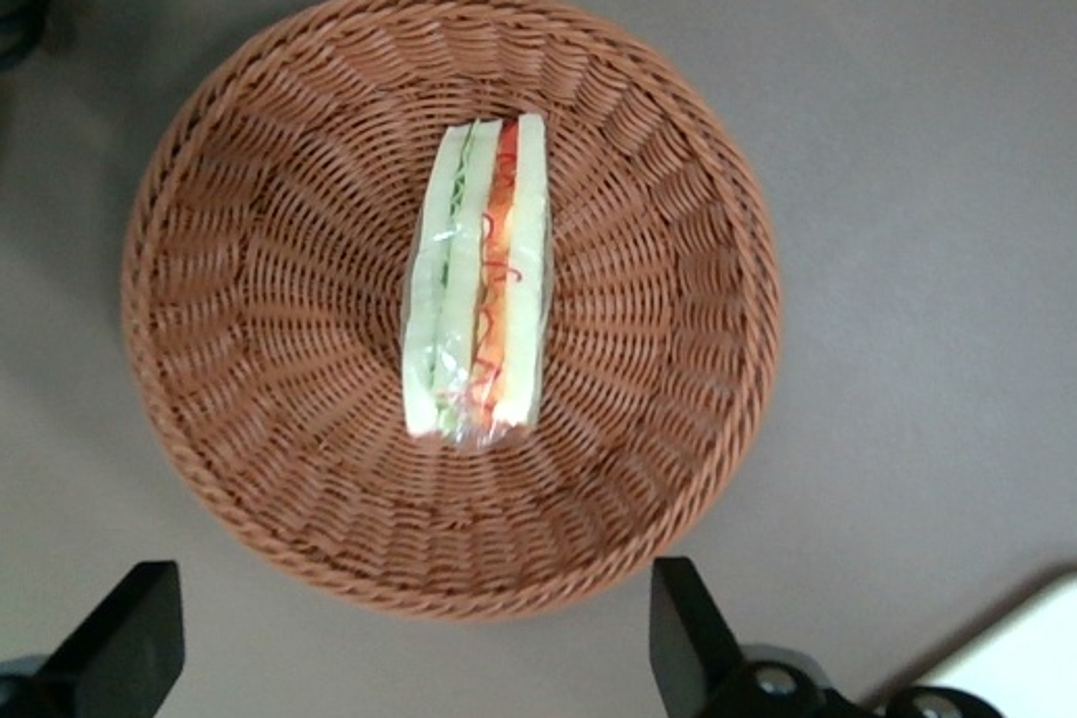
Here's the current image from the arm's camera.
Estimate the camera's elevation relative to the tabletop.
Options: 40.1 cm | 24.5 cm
40.1 cm
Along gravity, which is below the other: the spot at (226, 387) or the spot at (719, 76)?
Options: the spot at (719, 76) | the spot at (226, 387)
the spot at (719, 76)
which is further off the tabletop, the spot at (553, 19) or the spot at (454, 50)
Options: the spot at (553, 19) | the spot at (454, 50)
the spot at (553, 19)
